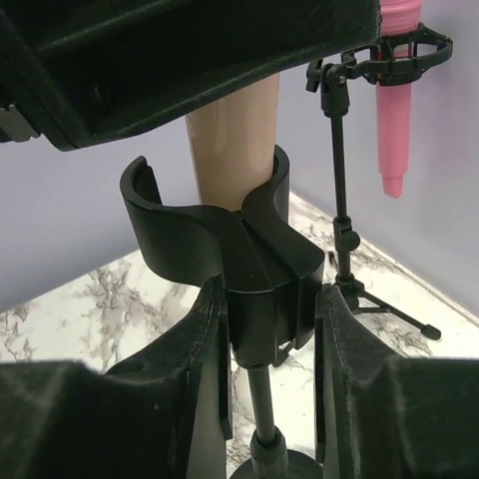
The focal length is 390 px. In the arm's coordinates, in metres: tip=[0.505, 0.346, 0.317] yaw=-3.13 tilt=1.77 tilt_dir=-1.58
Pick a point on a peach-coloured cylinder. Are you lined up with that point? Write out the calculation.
Peach-coloured cylinder: at (232, 130)
Where the gripper would land if it went straight down: (280, 293)
Offset right in the image ≈ -0.012 m
Offset up in the image ≈ 0.025 m
Image right, in the arm's axes = (cos(yaw), sin(yaw)) = (cos(-3.13), sin(-3.13)) = (-1.000, -0.012)
Image up, in the arm's axes = (-sin(yaw), cos(yaw)) = (0.012, -1.000)
Move = offset right × image right + offset up × image up = -0.012 × (-1.000, -0.012) + 0.025 × (0.012, -1.000) = (0.012, -0.025) m
New position = tip + move = (0.505, 0.346) + (0.012, -0.025) = (0.517, 0.321) m
Distance to move = √(0.012² + (-0.025)²) = 0.028 m
Lined up (within 0.02 m)? 0.028 ≥ 0.02, so no
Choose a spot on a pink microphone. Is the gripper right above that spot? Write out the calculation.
Pink microphone: at (396, 167)
Where the gripper would land if it went straight down: (280, 293)
Offset right in the image ≈ 0.108 m
Offset up in the image ≈ 0.274 m
Image right, in the arm's axes = (cos(yaw), sin(yaw)) = (cos(-3.13), sin(-3.13)) = (-1.000, -0.012)
Image up, in the arm's axes = (-sin(yaw), cos(yaw)) = (0.012, -1.000)
Move = offset right × image right + offset up × image up = 0.108 × (-1.000, -0.012) + 0.274 × (0.012, -1.000) = (-0.105, -0.275) m
New position = tip + move = (0.505, 0.346) + (-0.105, -0.275) = (0.400, 0.071) m
Distance to move = √((-0.105)² + (-0.275)²) = 0.294 m
Lined up (within 0.02 m)? 0.294 ≥ 0.02, so no
